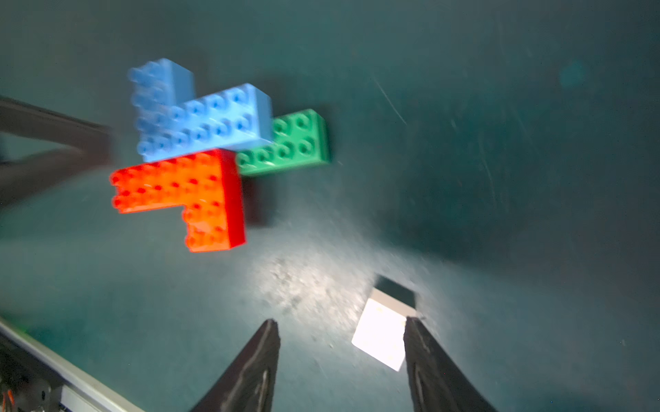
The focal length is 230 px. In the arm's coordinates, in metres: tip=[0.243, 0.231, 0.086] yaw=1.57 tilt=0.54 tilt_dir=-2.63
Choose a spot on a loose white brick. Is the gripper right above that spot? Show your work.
Loose white brick: at (380, 333)
Where the gripper would land: (363, 276)
Error right in the picture ≈ 0.014 m
Error up in the picture ≈ -0.028 m
Picture right, in the arm's axes = (cos(yaw), sin(yaw)) = (cos(1.57), sin(1.57)) = (0.001, 1.000)
Picture up, in the arm's axes = (-sin(yaw), cos(yaw)) = (-1.000, 0.001)
Move = error right × picture right + error up × picture up = 0.014 × (0.001, 1.000) + (-0.028) × (-1.000, 0.001) = (0.028, 0.014) m
New position = tip + move = (0.243, 0.231) + (0.028, 0.014) = (0.271, 0.245) m
Length of the move = √(0.028² + 0.014²) = 0.031 m
Lined up (within 0.02 m)? 0.031 ≥ 0.02, so no
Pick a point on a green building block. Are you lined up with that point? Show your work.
Green building block: at (289, 142)
Where the gripper would land: (363, 276)
Error right in the picture ≈ -0.047 m
Error up in the picture ≈ 0.090 m
Picture right, in the arm's axes = (cos(yaw), sin(yaw)) = (cos(1.57), sin(1.57)) = (0.001, 1.000)
Picture up, in the arm's axes = (-sin(yaw), cos(yaw)) = (-1.000, 0.001)
Move = error right × picture right + error up × picture up = -0.047 × (0.001, 1.000) + 0.090 × (-1.000, 0.001) = (-0.090, -0.047) m
New position = tip + move = (0.243, 0.231) + (-0.090, -0.047) = (0.153, 0.184) m
Length of the move = √((-0.090)² + (-0.047)²) = 0.102 m
Lined up (within 0.02 m)? 0.102 ≥ 0.02, so no
